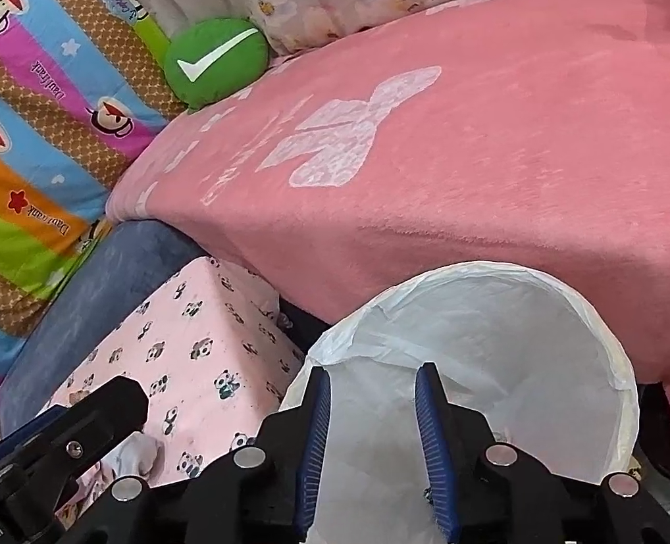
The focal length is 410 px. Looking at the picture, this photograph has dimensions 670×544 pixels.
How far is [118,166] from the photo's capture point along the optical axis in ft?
3.612

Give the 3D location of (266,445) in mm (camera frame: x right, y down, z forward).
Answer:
(-15, 38, 83)

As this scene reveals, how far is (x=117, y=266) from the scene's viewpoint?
2.826 feet

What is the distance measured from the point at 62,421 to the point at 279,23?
1222 mm

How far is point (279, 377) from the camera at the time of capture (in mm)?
463

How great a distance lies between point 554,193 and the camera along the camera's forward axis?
274mm

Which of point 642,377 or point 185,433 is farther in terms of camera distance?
point 185,433

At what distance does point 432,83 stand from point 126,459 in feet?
1.868

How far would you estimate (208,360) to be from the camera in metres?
0.418

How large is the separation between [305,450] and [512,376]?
0.356m

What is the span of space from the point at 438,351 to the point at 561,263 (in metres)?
0.141

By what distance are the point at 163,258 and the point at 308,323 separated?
0.399 meters

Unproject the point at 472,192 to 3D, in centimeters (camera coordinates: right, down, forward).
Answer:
(11.3, -6.7, 32.2)

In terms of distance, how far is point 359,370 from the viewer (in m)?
0.333

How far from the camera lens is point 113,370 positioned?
521mm

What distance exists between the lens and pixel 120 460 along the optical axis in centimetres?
32.6

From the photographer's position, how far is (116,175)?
1101 millimetres

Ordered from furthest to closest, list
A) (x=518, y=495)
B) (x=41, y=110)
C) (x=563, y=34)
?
1. (x=41, y=110)
2. (x=563, y=34)
3. (x=518, y=495)

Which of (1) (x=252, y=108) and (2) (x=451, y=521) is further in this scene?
(1) (x=252, y=108)

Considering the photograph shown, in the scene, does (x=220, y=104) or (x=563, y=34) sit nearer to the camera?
(x=563, y=34)

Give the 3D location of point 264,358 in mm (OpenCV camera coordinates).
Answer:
(-84, 101, 466)

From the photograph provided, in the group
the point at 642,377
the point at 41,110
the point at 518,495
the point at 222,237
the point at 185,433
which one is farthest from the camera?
the point at 41,110

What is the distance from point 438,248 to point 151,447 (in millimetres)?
335
